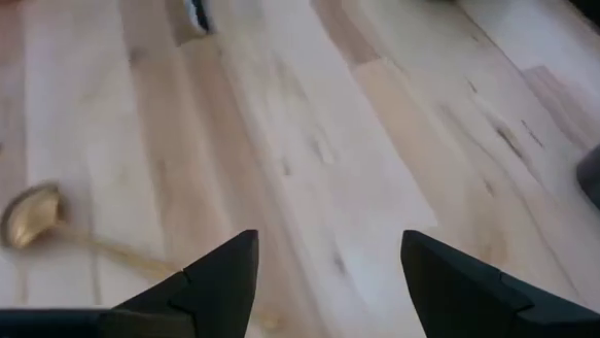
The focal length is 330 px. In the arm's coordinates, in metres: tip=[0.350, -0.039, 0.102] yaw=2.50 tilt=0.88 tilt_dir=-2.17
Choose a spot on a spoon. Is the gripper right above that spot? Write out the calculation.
Spoon: pixel (30, 217)
Going straight down, the gripper lands at: (328, 302)
Error right in the picture: about -0.195 m
Error up in the picture: about 0.050 m
Picture right, in the arm's axes = (cos(yaw), sin(yaw)) = (cos(2.50), sin(2.50)) = (-0.801, 0.598)
Picture up, in the arm's axes = (-sin(yaw), cos(yaw)) = (-0.598, -0.801)
Move = error right * picture right + error up * picture up = -0.195 * (-0.801, 0.598) + 0.050 * (-0.598, -0.801) = (0.126, -0.157) m
New position = tip + move = (0.350, -0.039) + (0.126, -0.157) = (0.476, -0.196) m
Length of the move = sqrt(0.126^2 + (-0.157)^2) = 0.201 m
Lined up (within 0.02 m)? 0.201 >= 0.02, so no
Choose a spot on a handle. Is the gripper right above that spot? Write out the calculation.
Handle: pixel (155, 268)
Going straight down, the gripper lands at: (328, 302)
Error right in the picture: about -0.109 m
Error up in the picture: about 0.021 m
Picture right, in the arm's axes = (cos(yaw), sin(yaw)) = (cos(2.50), sin(2.50)) = (-0.801, 0.598)
Picture up, in the arm's axes = (-sin(yaw), cos(yaw)) = (-0.598, -0.801)
Move = error right * picture right + error up * picture up = -0.109 * (-0.801, 0.598) + 0.021 * (-0.598, -0.801) = (0.075, -0.082) m
New position = tip + move = (0.350, -0.039) + (0.075, -0.082) = (0.425, -0.121) m
Length of the move = sqrt(0.075^2 + (-0.082)^2) = 0.111 m
Lined up (within 0.02 m)? 0.111 >= 0.02, so no
